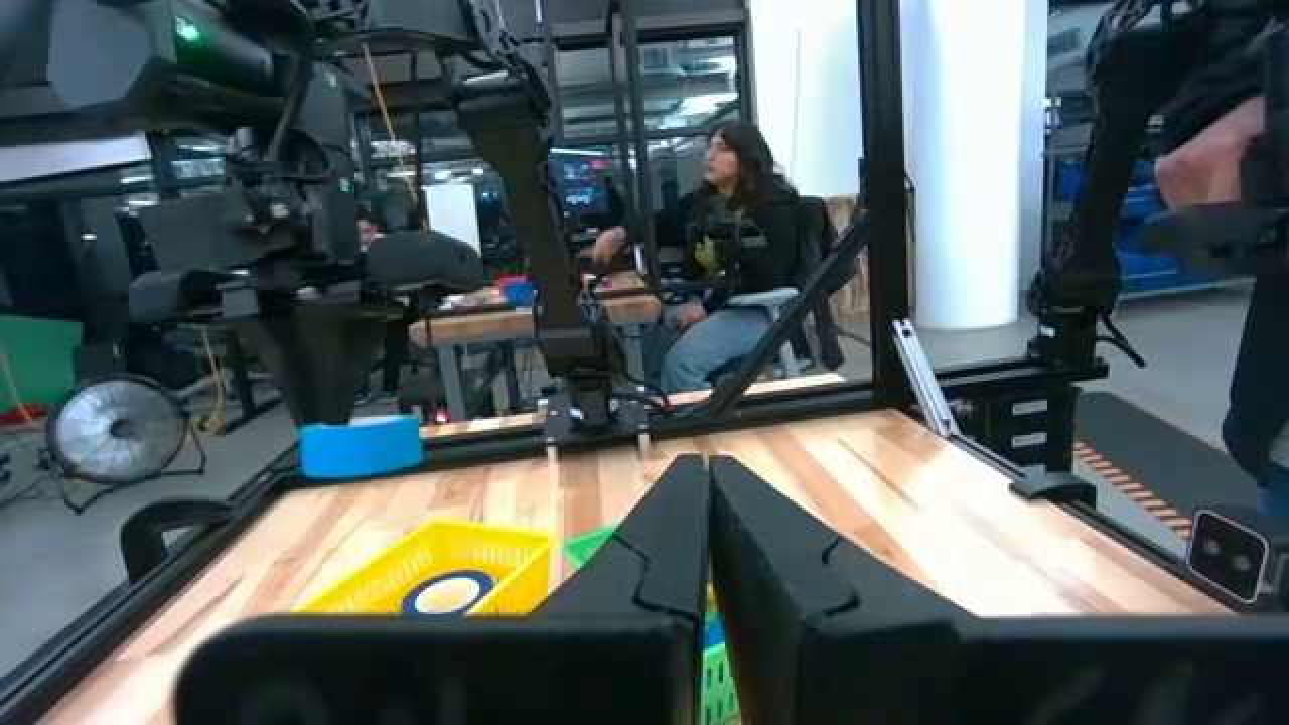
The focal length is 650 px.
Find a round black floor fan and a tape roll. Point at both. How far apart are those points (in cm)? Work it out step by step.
Round black floor fan: at (117, 429), depth ≈ 318.7 cm
Tape roll: at (359, 450), depth ≈ 33.9 cm
Gap across the image ≈ 248.6 cm
Depth gap = 318.7 - 33.9 = 284.8 cm
Straight-line distance = √(gap across the image² + depth gap²) = √(248.6² + 284.8²) = 378.0 cm
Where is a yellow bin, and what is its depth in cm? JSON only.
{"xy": [446, 546], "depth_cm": 48.0}
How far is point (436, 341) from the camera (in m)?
1.907
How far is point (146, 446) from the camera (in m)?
3.249
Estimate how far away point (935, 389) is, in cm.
71.8
